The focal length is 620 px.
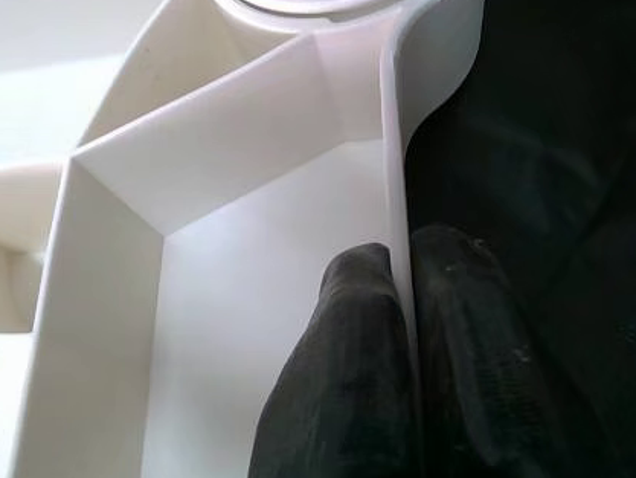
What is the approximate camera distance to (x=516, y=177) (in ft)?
0.473

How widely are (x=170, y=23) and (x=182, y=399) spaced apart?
8.7 cm

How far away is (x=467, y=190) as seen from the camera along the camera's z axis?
0.483 feet

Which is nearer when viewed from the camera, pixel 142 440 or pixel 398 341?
pixel 398 341

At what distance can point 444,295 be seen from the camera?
2.81 inches

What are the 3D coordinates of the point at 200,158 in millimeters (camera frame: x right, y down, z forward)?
(-26, -18, 138)

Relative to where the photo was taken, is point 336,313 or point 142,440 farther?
point 142,440

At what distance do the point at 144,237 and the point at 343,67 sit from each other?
6.2cm

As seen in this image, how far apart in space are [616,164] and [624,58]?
3.2 centimetres

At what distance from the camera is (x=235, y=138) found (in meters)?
0.136

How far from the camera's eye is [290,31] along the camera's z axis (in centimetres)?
12.3

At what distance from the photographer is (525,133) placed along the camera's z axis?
0.148 m

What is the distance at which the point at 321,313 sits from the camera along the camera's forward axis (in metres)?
0.072

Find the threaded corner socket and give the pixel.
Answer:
[449, 46]

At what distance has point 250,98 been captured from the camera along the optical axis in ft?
0.420

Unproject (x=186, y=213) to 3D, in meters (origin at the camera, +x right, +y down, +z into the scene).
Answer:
(-0.031, -0.006, 0.150)

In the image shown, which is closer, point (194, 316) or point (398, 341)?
point (398, 341)
